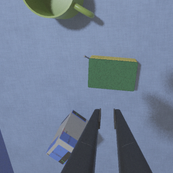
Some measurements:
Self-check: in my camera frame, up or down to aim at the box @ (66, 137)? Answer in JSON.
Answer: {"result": "down"}
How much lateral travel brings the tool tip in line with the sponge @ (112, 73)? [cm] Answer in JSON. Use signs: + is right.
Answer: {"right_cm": 1.0}
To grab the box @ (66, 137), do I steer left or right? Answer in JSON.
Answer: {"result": "left"}
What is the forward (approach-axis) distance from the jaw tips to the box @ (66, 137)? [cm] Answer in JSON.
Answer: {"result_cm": 13.4}
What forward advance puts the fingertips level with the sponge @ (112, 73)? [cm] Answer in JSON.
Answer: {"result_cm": 18.1}
